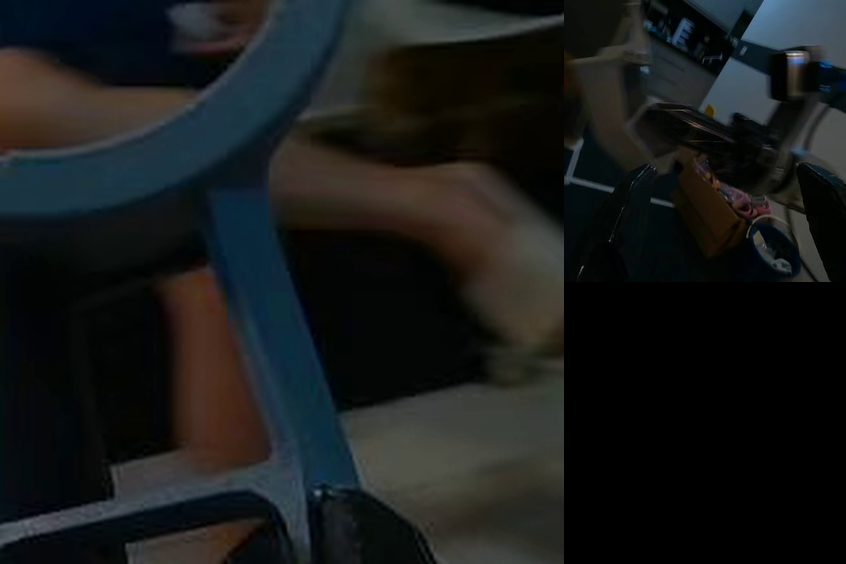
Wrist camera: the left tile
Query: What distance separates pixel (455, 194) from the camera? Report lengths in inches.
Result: Approximately 37.5 in.
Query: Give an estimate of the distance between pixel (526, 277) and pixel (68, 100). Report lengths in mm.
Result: Straight line: 414 mm.
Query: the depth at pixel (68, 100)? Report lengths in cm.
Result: The depth is 88.4 cm.
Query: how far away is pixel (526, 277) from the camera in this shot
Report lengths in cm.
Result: That's 93.0 cm.
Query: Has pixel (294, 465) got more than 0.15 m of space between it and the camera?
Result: No
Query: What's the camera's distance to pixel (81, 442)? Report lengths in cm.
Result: I'd estimate 14.2 cm.
